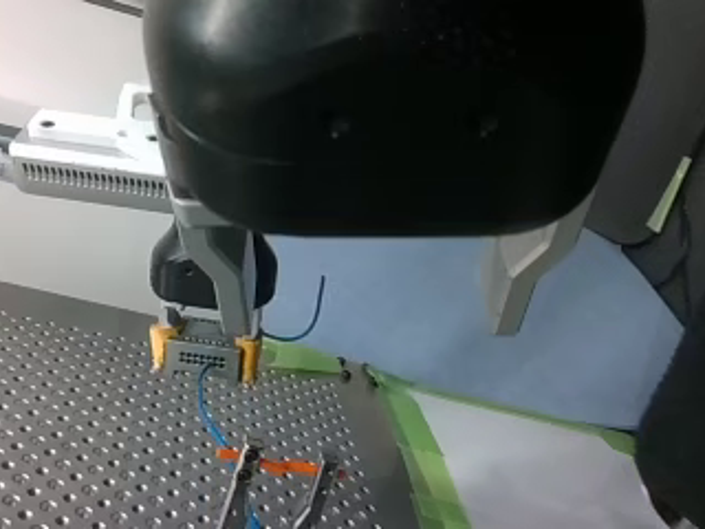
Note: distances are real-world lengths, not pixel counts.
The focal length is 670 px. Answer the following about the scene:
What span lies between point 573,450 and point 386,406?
0.214m

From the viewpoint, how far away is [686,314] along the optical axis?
40.45 inches

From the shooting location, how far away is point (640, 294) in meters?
1.053

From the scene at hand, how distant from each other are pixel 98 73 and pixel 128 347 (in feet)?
2.612

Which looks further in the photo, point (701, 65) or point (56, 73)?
point (56, 73)

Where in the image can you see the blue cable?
[203,408]

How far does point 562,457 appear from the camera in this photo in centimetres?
67.9

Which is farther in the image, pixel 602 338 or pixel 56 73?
pixel 56 73

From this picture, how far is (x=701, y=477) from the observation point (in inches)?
26.25

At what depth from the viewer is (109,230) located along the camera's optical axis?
105.9 centimetres

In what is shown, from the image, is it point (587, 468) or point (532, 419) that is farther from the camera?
point (532, 419)

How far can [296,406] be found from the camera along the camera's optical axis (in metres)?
0.581

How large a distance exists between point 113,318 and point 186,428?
0.183 m

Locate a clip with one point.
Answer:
[274,468]

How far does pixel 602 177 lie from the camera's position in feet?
3.781

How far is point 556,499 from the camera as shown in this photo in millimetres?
593

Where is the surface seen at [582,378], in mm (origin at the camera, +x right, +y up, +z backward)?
(289, -143, -856)

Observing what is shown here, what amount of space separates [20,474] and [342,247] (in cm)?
63.4

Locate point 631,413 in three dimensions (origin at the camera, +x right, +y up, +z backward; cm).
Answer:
(33.8, -18.1, -83.0)
